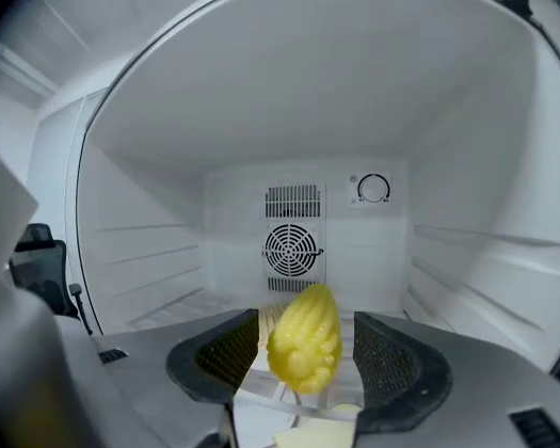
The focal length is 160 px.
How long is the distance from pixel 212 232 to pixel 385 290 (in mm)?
303

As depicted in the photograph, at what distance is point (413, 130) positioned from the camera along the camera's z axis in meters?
0.107

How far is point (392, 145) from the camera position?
144mm

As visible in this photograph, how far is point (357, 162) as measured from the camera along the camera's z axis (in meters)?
0.195

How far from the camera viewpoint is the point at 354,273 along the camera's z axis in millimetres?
206

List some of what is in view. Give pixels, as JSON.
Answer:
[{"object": "corn", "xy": [304, 337]}]

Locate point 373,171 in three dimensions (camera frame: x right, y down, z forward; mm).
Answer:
(125, -74, 191)

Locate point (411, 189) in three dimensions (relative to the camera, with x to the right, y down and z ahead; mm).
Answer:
(167, -48, 166)

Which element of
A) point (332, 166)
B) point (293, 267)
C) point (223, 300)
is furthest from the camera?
point (223, 300)

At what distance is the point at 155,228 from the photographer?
209 millimetres

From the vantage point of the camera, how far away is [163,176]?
215 mm

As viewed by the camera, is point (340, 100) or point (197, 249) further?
point (197, 249)

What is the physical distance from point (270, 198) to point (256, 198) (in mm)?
24

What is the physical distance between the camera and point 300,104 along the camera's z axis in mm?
110

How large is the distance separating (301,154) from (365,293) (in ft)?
0.708

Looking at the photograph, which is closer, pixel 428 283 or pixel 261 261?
pixel 428 283

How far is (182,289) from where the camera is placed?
0.807 feet

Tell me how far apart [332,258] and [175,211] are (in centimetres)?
25.4
